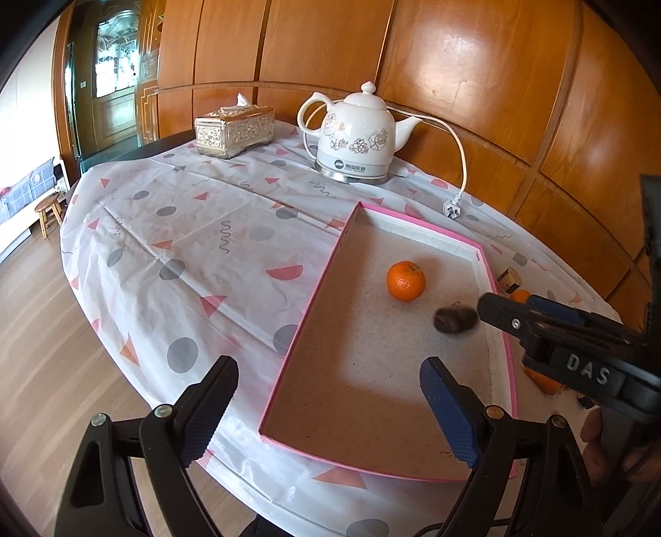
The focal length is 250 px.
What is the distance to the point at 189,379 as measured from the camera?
167mm

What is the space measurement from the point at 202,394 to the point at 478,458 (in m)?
0.093

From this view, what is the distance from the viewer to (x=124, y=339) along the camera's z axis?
7.48 inches

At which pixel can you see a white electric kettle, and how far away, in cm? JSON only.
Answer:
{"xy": [355, 136], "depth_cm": 38.1}

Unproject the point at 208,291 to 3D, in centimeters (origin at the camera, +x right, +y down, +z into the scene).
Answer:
(-11.4, 0.3, 22.3)

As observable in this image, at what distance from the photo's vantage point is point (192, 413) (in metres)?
0.066

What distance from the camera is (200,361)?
176 millimetres

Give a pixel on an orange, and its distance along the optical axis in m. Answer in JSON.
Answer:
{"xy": [406, 280], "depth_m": 0.229}

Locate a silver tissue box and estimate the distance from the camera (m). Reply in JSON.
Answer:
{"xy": [234, 130], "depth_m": 0.440}

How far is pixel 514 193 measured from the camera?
1.347ft

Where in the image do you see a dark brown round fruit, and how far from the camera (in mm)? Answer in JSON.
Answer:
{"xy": [455, 319], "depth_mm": 220}

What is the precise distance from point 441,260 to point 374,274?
0.111 metres

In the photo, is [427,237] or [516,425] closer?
[516,425]

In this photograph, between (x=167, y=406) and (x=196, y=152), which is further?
(x=196, y=152)

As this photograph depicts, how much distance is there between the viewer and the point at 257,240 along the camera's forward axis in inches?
11.35

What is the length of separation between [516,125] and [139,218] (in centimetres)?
69.2

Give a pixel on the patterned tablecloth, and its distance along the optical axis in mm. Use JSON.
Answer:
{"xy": [186, 248], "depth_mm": 260}

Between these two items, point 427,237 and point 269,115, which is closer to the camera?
point 427,237

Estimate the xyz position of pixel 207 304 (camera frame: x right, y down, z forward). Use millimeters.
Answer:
(-110, 15, 213)

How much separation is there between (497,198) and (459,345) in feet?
1.359

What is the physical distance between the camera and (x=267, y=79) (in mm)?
533

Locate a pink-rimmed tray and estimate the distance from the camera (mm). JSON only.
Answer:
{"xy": [326, 273], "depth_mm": 229}

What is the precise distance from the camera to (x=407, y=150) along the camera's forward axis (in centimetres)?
49.4
